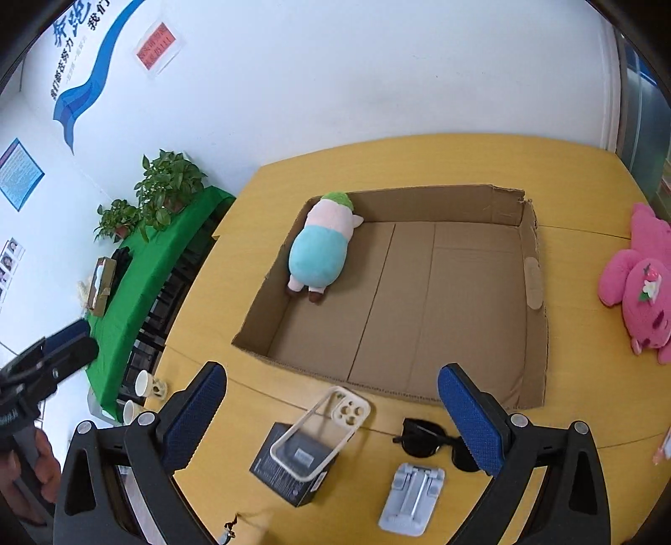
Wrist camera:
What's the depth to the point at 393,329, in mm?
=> Estimated at 398 mm.
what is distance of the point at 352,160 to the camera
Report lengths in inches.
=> Looks like 28.9 in.
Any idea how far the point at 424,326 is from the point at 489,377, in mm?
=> 130 mm
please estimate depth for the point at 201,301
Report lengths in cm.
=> 68.7 cm from the camera.
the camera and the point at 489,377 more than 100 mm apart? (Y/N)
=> Y.
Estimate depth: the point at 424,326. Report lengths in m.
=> I'd estimate 0.377 m.
